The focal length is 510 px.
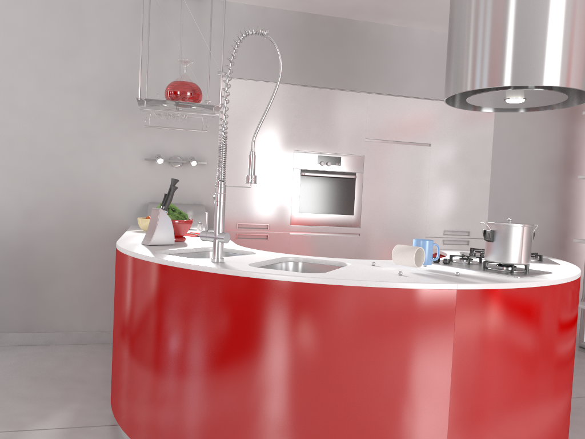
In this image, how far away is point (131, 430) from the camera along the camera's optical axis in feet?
7.00

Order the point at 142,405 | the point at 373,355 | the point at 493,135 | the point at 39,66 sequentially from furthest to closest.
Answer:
the point at 493,135, the point at 39,66, the point at 142,405, the point at 373,355

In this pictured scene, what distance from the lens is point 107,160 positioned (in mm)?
3683

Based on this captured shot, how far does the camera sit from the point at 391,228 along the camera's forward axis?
14.0 feet

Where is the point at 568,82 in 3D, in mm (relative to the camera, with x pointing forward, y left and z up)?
(2075, -1129, 560)

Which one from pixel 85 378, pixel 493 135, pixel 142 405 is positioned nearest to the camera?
pixel 142 405

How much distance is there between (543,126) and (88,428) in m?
4.31

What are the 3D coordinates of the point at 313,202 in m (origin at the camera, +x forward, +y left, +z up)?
(4.09, -0.17, 0.14)

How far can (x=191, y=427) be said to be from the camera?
188 cm

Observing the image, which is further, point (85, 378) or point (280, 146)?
point (280, 146)

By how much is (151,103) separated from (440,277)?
1.85 metres

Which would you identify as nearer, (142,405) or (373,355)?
(373,355)

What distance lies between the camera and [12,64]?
3498 mm

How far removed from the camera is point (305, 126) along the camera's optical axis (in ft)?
13.2

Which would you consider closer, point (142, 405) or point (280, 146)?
point (142, 405)

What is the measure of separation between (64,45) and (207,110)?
1.42 meters

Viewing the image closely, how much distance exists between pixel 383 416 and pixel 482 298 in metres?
0.53

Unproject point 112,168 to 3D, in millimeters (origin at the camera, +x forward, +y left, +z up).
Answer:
(3695, 1315, 369)

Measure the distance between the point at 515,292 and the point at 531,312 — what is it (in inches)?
4.9

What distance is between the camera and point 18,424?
7.92 feet

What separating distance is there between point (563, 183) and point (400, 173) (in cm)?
163

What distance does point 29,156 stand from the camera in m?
3.56

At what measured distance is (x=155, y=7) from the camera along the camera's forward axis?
3.71 m
